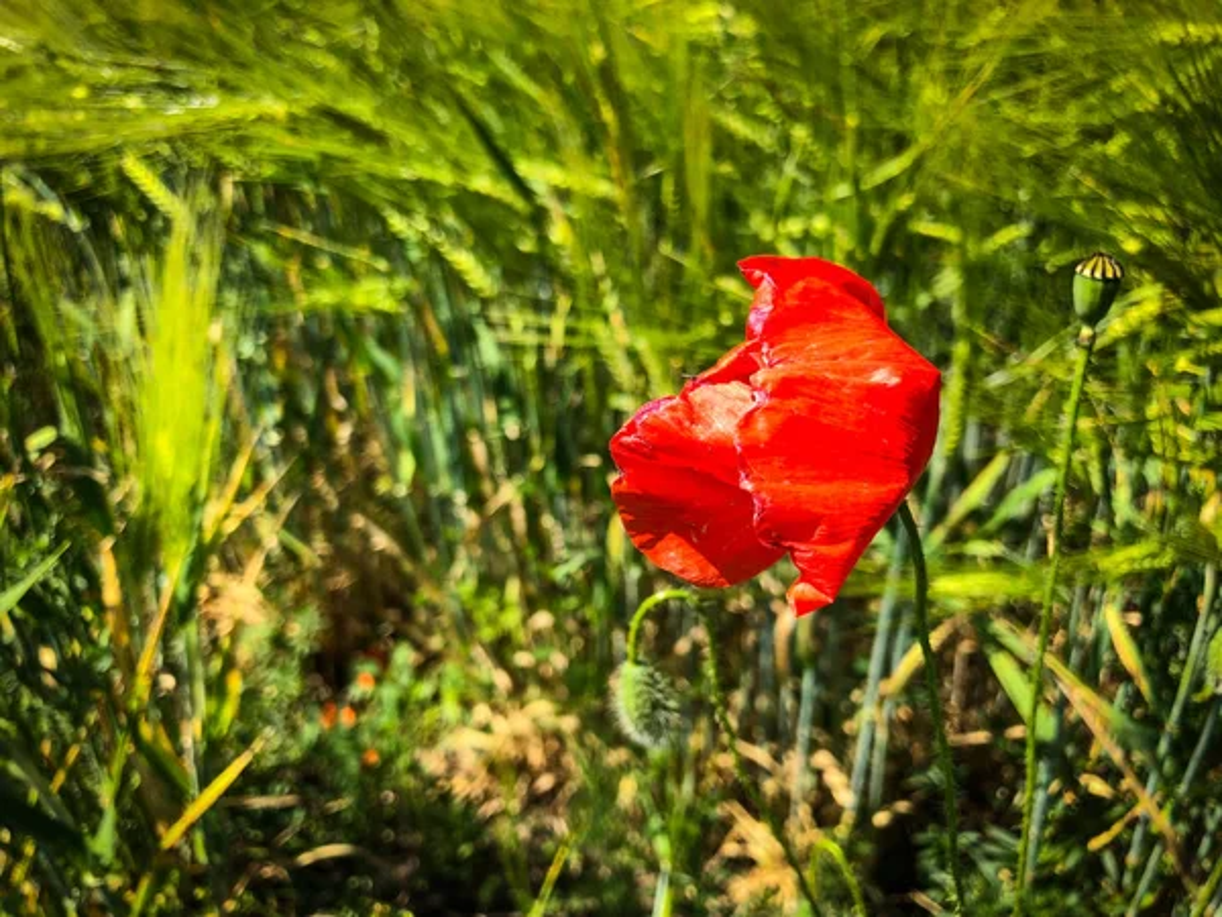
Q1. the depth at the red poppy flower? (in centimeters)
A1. approx. 35.8 cm

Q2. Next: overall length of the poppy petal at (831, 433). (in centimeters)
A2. approx. 6.3 cm

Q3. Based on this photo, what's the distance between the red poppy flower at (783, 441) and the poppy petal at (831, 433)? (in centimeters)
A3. approx. 1.1 cm

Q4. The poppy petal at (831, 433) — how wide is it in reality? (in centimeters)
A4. approx. 3.7 cm

